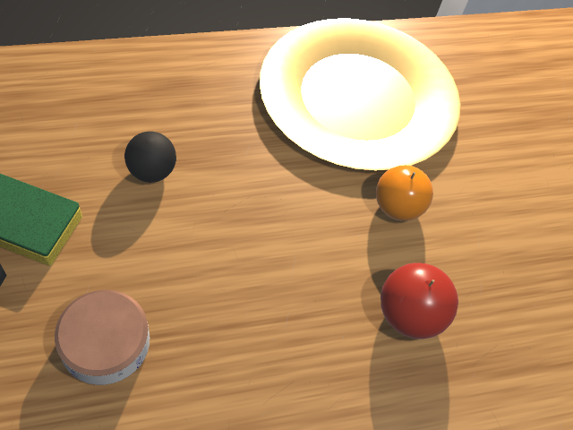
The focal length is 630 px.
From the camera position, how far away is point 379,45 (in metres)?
0.867

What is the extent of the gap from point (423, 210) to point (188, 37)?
0.395 meters

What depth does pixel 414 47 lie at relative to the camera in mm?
866

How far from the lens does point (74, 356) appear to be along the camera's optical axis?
1.851 ft

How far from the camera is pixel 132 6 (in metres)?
2.140

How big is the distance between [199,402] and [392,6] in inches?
78.80

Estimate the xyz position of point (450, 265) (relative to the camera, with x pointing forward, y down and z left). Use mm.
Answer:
(706, 56, -182)

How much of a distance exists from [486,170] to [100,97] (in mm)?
484

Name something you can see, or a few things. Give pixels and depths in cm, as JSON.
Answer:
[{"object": "ball", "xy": [150, 157], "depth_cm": 67.2}, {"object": "plate", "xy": [360, 94], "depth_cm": 82.2}, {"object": "can", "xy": [102, 337], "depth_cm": 57.7}, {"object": "sponge", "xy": [20, 218], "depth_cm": 64.0}]

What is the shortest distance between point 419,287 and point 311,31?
16.33 inches

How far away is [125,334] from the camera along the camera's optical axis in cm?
58.1

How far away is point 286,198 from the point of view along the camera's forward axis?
0.727 meters

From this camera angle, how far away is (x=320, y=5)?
225.7 centimetres

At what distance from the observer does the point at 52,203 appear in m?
0.654

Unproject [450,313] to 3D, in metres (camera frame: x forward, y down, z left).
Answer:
(0.612, 0.095, -0.158)

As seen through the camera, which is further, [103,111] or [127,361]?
[103,111]

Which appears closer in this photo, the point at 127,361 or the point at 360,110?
the point at 127,361

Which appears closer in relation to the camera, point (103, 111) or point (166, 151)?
point (166, 151)
